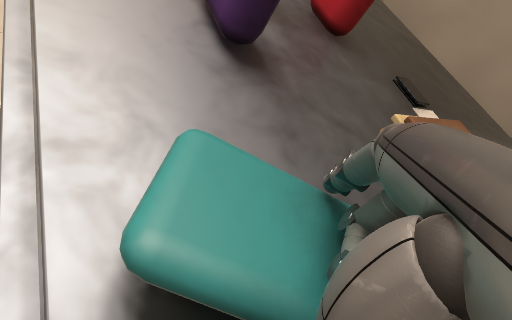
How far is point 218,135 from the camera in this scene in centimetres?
25.4

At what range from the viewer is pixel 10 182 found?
21.1 centimetres

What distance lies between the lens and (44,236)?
15.4cm

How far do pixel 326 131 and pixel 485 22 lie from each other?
70.0cm

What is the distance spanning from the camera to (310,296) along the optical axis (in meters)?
0.152

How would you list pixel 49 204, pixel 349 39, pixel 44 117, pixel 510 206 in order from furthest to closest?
1. pixel 349 39
2. pixel 44 117
3. pixel 49 204
4. pixel 510 206

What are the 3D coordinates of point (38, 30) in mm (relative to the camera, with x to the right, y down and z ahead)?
(-155, -92, 232)

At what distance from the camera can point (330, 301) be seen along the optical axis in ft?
0.304

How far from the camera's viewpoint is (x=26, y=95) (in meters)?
0.255

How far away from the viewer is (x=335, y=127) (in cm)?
34.8

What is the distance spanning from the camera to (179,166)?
176mm

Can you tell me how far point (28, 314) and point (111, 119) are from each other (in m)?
0.120

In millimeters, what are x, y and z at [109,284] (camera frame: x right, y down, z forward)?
(-70, 59, 155)

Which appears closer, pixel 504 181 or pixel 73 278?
pixel 504 181

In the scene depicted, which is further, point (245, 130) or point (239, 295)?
point (245, 130)

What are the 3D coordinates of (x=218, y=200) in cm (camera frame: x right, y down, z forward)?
(-2.0, 2.1, 17.0)

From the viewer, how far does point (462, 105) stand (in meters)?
0.637

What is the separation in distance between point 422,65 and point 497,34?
236mm

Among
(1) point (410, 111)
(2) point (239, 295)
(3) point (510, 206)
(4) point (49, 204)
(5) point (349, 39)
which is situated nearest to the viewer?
(3) point (510, 206)

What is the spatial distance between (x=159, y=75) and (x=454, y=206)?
0.238m

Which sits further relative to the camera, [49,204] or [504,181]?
[49,204]

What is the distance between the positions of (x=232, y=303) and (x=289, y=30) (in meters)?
0.401

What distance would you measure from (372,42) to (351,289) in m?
0.611
